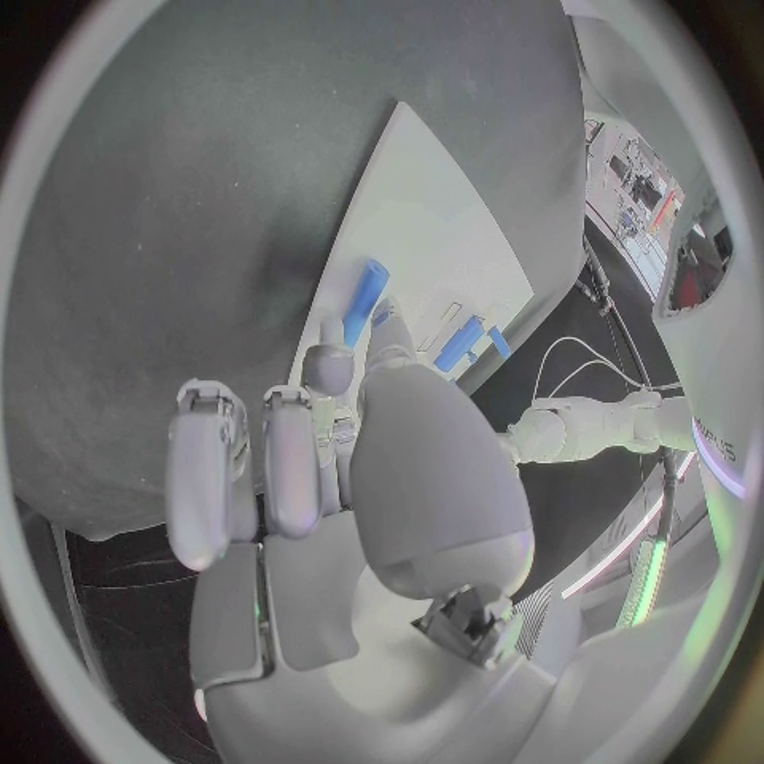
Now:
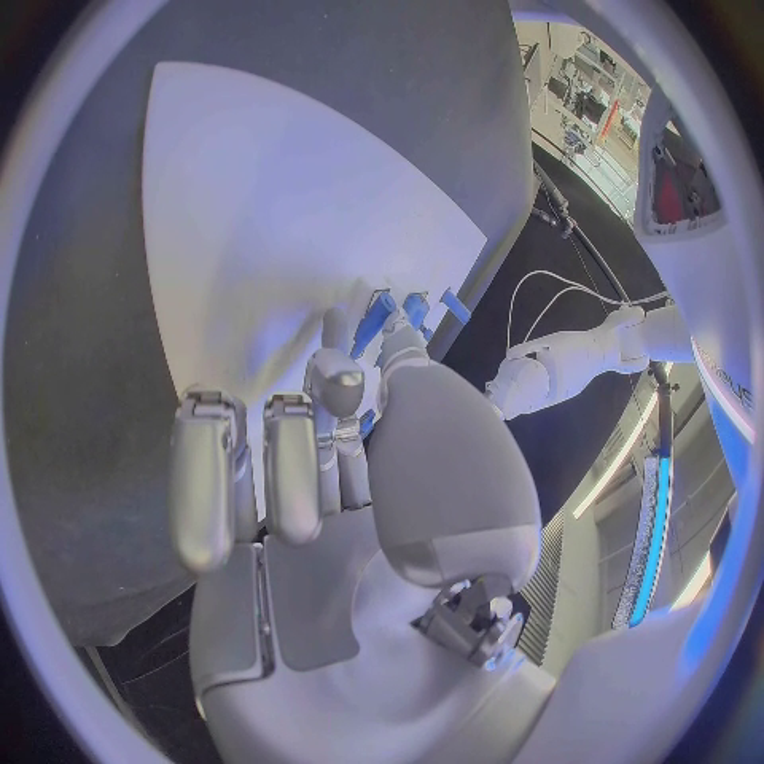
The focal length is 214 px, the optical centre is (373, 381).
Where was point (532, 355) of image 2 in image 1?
[554, 410]
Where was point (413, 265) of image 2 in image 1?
[479, 292]
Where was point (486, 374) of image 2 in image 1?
[510, 417]
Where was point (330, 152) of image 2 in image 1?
[461, 199]
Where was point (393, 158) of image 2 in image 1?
[489, 214]
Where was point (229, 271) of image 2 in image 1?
[390, 242]
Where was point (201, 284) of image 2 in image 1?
[374, 240]
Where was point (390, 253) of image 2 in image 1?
[469, 278]
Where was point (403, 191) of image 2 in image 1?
[488, 238]
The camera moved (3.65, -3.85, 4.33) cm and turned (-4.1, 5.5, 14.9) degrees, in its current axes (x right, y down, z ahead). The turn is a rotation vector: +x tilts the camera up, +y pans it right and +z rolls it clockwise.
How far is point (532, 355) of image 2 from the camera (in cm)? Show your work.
Same point in image 1: (554, 410)
Lens distortion: too large to triangulate
Depth ≈ 36.7 cm
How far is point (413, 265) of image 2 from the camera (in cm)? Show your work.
Same point in image 1: (479, 292)
Lens distortion: too large to triangulate
Depth ≈ 16.8 cm
